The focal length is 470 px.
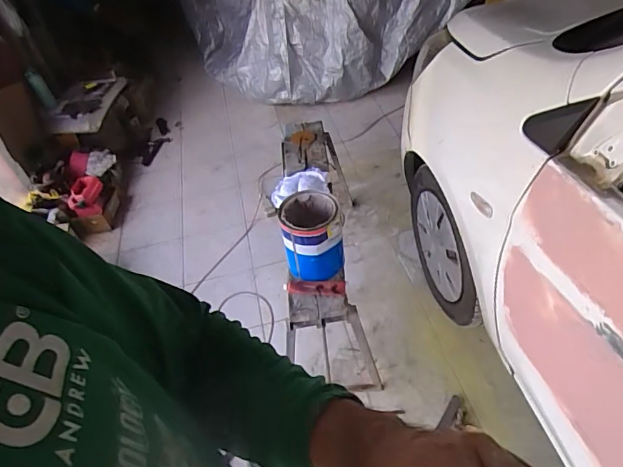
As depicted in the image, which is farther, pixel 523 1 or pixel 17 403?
pixel 523 1

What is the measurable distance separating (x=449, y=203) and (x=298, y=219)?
1.557 feet

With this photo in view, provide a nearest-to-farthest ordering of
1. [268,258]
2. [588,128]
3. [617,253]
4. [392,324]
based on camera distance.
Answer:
[617,253] < [588,128] < [392,324] < [268,258]

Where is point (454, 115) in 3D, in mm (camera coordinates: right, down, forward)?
(428, -354, 1406)

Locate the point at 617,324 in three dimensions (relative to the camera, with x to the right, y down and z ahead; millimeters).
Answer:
(487, 145, 747)

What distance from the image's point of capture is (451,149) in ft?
4.786

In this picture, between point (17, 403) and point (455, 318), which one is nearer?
point (17, 403)

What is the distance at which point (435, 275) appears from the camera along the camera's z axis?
182.3cm

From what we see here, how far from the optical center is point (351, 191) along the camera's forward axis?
2.513m

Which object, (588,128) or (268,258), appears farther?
(268,258)

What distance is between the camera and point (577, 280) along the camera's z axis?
0.839m

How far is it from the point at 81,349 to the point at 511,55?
1125 mm

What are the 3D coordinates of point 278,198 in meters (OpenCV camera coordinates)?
(-0.118, -0.126, 1.675)

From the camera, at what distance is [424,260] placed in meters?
1.896

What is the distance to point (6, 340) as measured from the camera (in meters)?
0.216

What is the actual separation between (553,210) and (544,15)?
0.899 metres

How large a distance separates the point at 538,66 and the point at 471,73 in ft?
0.891

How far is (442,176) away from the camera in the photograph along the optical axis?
149.2 cm

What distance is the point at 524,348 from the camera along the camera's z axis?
113.3 centimetres

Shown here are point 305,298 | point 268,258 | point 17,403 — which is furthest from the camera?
point 268,258

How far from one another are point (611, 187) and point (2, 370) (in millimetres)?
864

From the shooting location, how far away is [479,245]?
136.0cm

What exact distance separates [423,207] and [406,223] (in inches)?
20.40
